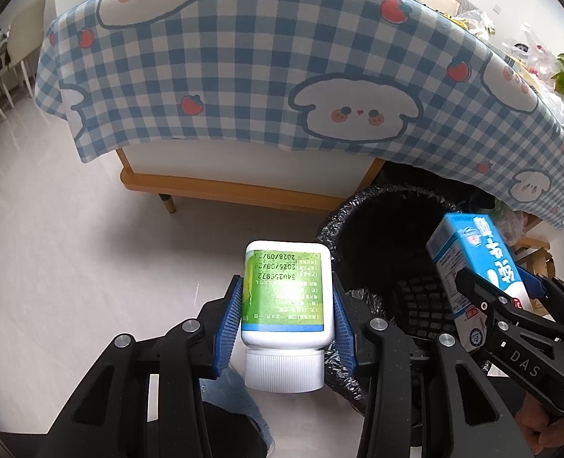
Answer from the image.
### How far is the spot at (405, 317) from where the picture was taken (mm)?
381 mm from the camera.

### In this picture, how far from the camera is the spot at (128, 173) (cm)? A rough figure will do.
It's roughly 34 cm from the lens.

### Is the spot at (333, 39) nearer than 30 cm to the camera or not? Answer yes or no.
yes

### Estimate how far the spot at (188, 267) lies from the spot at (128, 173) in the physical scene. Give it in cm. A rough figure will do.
~22 cm

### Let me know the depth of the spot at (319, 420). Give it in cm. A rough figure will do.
It's 35 cm away.

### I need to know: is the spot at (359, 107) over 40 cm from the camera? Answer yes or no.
no

